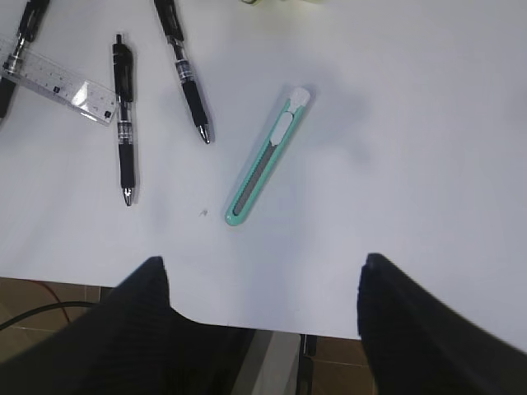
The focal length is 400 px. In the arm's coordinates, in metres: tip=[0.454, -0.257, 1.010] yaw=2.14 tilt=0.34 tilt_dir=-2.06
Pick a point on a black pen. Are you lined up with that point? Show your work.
Black pen: at (28, 34)
Where the gripper would land: (301, 178)
Error right in the picture ≈ -0.245 m
Error up in the picture ≈ 0.124 m
Picture right, in the arm's axes = (cos(yaw), sin(yaw)) = (cos(2.14), sin(2.14)) = (-0.539, 0.842)
Picture up, in the arm's axes = (-sin(yaw), cos(yaw)) = (-0.842, -0.539)
Move = error right × picture right + error up × picture up = -0.245 × (-0.539, 0.842) + 0.124 × (-0.842, -0.539) = (0.028, -0.273) m
New position = tip + move = (0.454, -0.257) + (0.028, -0.273) = (0.482, -0.530) m
Length of the move = √(0.028² + (-0.273)²) = 0.274 m
Lined up (within 0.02 m)? 0.274 ≥ 0.02, so no
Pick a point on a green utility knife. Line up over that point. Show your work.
Green utility knife: at (290, 117)
Where the gripper would land: (301, 178)
Error right in the picture ≈ -0.009 m
Error up in the picture ≈ 0.051 m
Picture right, in the arm's axes = (cos(yaw), sin(yaw)) = (cos(2.14), sin(2.14)) = (-0.539, 0.842)
Picture up, in the arm's axes = (-sin(yaw), cos(yaw)) = (-0.842, -0.539)
Move = error right × picture right + error up × picture up = -0.009 × (-0.539, 0.842) + 0.051 × (-0.842, -0.539) = (-0.038, -0.035) m
New position = tip + move = (0.454, -0.257) + (-0.038, -0.035) = (0.416, -0.292) m
Length of the move = √((-0.038)² + (-0.035)²) = 0.052 m
Lined up before the move (within 0.02 m)? 0.052 ≥ 0.02, so no
